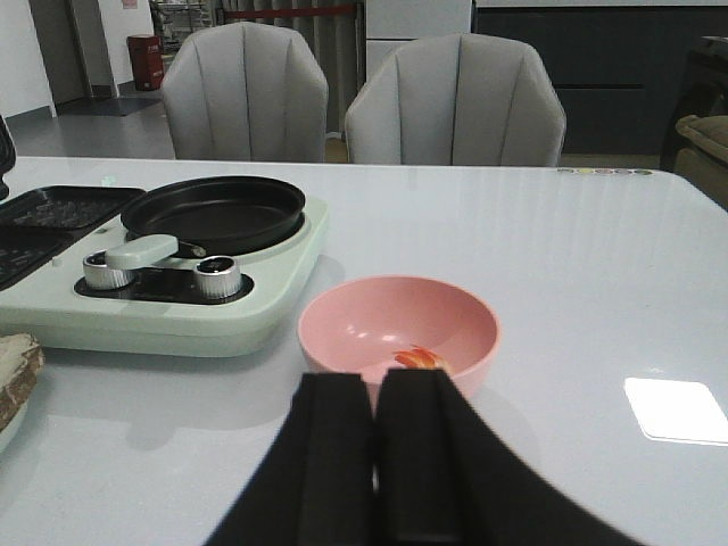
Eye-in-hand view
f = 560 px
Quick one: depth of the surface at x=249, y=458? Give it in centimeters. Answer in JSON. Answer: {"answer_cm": 34}
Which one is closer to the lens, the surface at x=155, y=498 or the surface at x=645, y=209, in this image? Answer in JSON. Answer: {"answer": "surface at x=155, y=498"}
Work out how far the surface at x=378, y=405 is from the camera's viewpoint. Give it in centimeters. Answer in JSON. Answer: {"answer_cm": 10}
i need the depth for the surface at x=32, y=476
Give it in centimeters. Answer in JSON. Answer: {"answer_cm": 33}
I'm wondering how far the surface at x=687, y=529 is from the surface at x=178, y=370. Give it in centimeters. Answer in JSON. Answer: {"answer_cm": 34}
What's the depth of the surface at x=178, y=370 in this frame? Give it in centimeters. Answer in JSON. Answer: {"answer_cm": 42}
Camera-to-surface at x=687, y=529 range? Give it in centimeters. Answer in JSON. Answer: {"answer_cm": 29}
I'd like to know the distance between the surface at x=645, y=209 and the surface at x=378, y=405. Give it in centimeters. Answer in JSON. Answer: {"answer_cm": 70}
